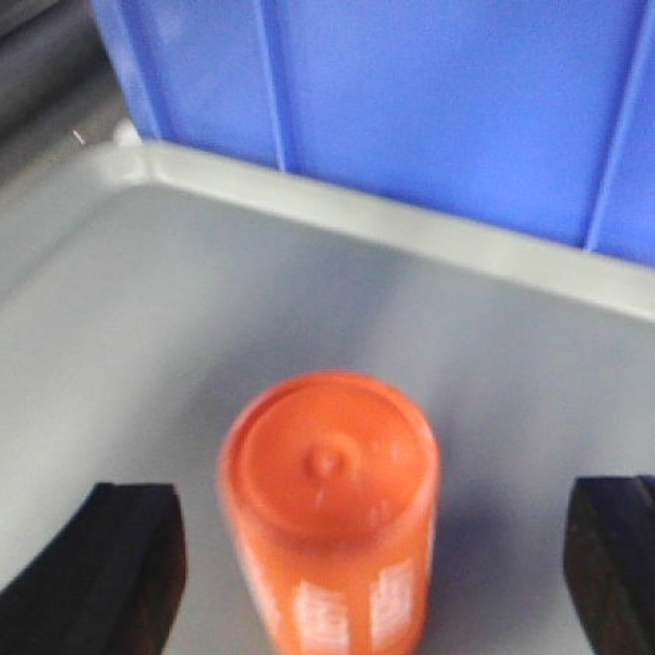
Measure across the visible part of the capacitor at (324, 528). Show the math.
True size: about 4.4 cm
Edge pixels: (227, 519), (432, 538)
Size in the image = sqrt((432 - 227)^2 + (538 - 519)^2) = 206 px
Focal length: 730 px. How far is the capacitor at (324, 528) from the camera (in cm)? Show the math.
Depth = focal length * true size / size in the image = 730 * 4.4 / 206 = 15.6 cm
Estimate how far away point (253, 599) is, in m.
0.213
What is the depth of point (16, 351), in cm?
28.2
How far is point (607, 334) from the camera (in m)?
0.267
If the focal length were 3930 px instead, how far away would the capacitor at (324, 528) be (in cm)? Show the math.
Depth = focal length * true size / size in the image = 3930 * 4.4 / 206 = 83.9 cm
